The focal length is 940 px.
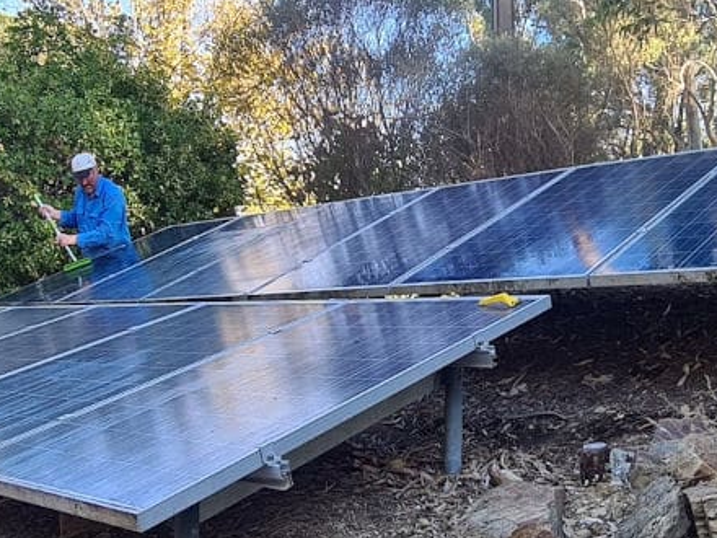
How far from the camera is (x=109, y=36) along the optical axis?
12510mm

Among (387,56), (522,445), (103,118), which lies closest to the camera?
(522,445)

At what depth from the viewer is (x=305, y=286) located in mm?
6380

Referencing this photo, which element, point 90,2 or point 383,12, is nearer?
point 383,12

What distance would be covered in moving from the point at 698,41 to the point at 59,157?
1188cm

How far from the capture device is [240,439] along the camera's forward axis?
3.25m

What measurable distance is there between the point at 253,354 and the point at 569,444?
171 centimetres

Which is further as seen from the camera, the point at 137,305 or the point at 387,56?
the point at 387,56

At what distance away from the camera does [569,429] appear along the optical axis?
5.05 m

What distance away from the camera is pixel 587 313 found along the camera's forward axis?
6734 millimetres

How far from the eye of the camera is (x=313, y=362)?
13.5 feet

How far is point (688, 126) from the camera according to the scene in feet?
56.2

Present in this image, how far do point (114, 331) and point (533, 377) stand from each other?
2.65m

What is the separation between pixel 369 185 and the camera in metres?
13.2

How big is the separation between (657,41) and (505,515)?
14.2 metres

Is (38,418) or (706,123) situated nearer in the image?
(38,418)

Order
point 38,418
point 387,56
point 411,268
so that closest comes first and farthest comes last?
point 38,418 < point 411,268 < point 387,56

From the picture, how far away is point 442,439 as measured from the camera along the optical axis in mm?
4979

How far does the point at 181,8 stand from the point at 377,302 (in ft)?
44.2

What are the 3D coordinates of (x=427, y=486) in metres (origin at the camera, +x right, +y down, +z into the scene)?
(0.32, 1.02, 4.32)

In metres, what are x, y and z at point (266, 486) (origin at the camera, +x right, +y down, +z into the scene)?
(-0.33, 0.78, 3.27)

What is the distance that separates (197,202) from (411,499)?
800cm

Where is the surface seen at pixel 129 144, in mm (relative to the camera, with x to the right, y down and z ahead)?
(-2516, -1345, 10251)
